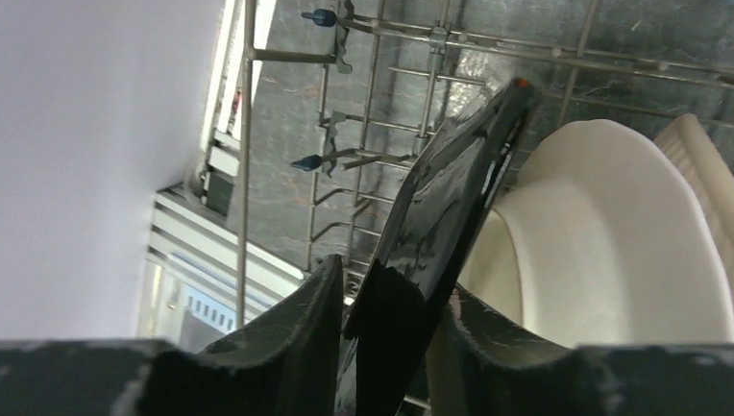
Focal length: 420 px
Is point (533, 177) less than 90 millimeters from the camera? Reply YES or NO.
NO.
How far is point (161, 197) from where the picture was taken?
454 millimeters.
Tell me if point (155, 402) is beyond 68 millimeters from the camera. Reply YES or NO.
NO.
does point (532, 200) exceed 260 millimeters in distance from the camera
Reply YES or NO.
NO.
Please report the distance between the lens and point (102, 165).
375 millimeters.
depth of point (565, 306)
145 millimeters.
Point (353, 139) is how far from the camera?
356 millimeters.
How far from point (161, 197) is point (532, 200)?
398 millimeters.
